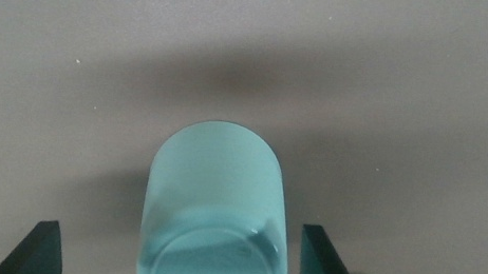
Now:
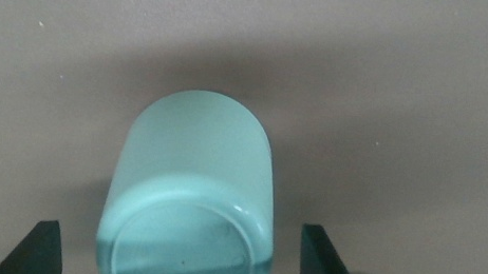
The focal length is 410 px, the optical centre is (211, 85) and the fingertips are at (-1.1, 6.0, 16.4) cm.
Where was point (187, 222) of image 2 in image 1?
[213, 245]
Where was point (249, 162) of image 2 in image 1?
[263, 189]
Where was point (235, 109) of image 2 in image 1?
[248, 138]
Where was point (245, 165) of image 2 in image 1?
[259, 193]
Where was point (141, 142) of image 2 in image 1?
[169, 171]
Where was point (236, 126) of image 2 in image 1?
[250, 156]
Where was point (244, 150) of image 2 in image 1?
[258, 178]
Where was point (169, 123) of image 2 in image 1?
[192, 154]
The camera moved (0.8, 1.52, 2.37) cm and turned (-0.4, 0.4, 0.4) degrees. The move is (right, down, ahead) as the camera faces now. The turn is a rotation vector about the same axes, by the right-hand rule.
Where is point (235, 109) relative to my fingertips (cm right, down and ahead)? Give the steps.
Same point in image 1: (248, 138)
Lens distortion: small
Without the rotation = (248, 138) rotated by (0.4, -0.4, -0.4) degrees = (245, 135)
Shift in y = 135 - 109 = 26 px
Pixels from centre = 135 - 85 = 50 px
Depth = (focal length × move down - pixels from centre × move ahead) / shift = (410 × 1.52 - 50 × 2.37) / 26 = (623.2 - 118.5) / 26 = 504.7 / 26 = 19.4 cm
Right of the camera = (x - centre x) × depth / focal length = (235 - 211) × 19.4 / 410 = 1.1 cm
Down from the camera = (y - centre y) × depth / focal length = (109 - 85) × 19.4 / 410 = 1.1 cm
Offset = (right, down, depth) - fingertips = (1.1, 1.1, 19.4) - (-1.1, 6.0, 16.4) = (2.2, -4.9, 3.0) cm
Is that point where the fingertips would close? no
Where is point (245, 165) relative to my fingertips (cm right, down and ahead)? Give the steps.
Same point in image 1: (259, 193)
Lens distortion: small
Without the rotation = (259, 193) rotated by (0.4, -0.4, -0.4) degrees = (257, 190)
Shift in y = 190 - 165 = 25 px
Pixels from centre = 190 - 85 = 105 px
Depth = (focal length × move down - pixels from centre × move ahead) / shift = (410 × 1.52 - 105 × 2.37) / 25 = (623.2 - 248.85) / 25 = 374.35 / 25 = 15.0 cm
Right of the camera = (x - centre x) × depth / focal length = (245 - 211) × 15.0 / 410 = 1.2 cm
Down from the camera = (y - centre y) × depth / focal length = (165 - 85) × 15.0 / 410 = 2.9 cm
Offset = (right, down, depth) - fingertips = (1.2, 2.9, 15.0) - (-1.1, 6.0, 16.4) = (2.3, -3.1, -1.4) cm
Is that point where the fingertips would close? no
